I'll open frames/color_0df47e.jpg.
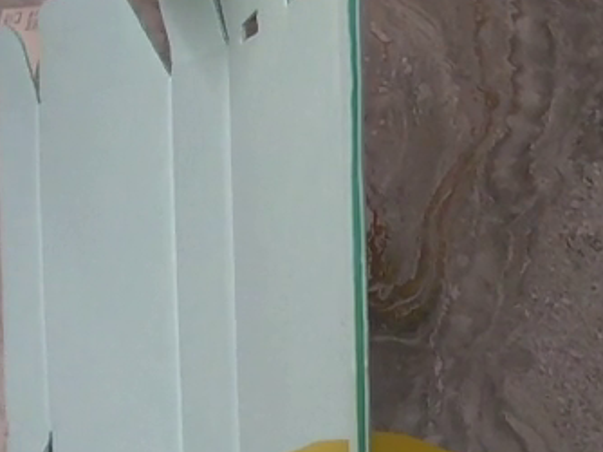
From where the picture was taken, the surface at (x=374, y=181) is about 13 inches away.
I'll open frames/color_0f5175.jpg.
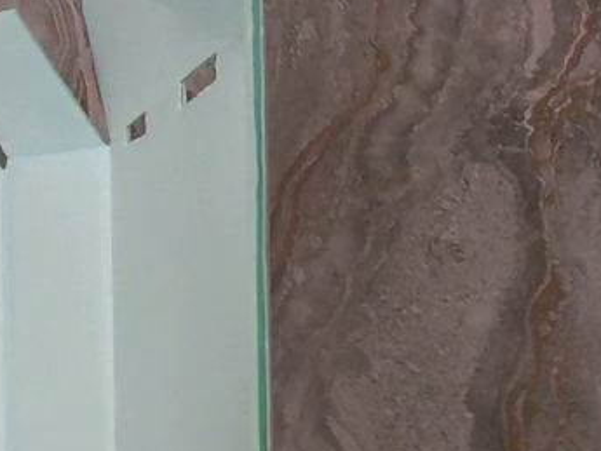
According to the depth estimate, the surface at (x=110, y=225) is 9 inches from the camera.
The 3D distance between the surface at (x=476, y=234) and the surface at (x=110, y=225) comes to 6 inches.
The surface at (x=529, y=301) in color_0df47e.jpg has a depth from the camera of 12 inches.
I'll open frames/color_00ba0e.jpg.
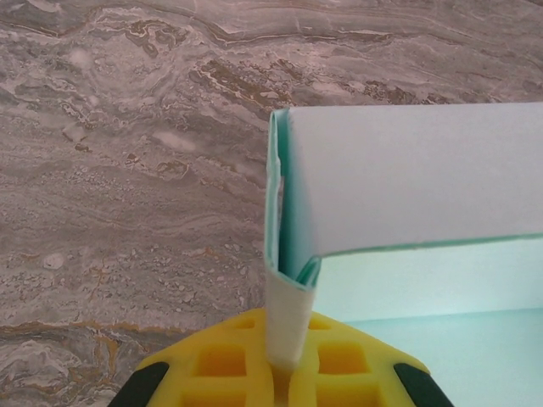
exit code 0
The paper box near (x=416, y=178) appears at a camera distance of 2 inches.
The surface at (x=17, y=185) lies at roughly 8 inches from the camera.
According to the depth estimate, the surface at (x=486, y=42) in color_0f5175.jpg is 12 inches from the camera.
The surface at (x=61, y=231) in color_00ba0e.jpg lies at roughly 8 inches from the camera.
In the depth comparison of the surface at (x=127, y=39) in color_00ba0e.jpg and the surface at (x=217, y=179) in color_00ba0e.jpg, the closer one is the surface at (x=217, y=179) in color_00ba0e.jpg.
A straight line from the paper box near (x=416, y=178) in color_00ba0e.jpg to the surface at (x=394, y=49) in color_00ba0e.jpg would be 15 inches long.
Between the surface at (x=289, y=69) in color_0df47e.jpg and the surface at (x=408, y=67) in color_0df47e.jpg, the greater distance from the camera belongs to the surface at (x=408, y=67) in color_0df47e.jpg.
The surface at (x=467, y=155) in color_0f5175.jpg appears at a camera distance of 12 inches.
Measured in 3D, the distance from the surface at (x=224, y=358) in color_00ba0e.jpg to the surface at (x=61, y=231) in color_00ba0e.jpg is 7 inches.
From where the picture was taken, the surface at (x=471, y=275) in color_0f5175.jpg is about 11 inches away.
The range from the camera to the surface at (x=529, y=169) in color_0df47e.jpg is 13 inches.
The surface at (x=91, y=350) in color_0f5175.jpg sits 9 inches from the camera.
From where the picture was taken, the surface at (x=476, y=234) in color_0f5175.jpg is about 11 inches away.
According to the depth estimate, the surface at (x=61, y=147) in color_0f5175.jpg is 9 inches from the camera.
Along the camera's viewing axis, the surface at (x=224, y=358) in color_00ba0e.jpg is 3 inches out.
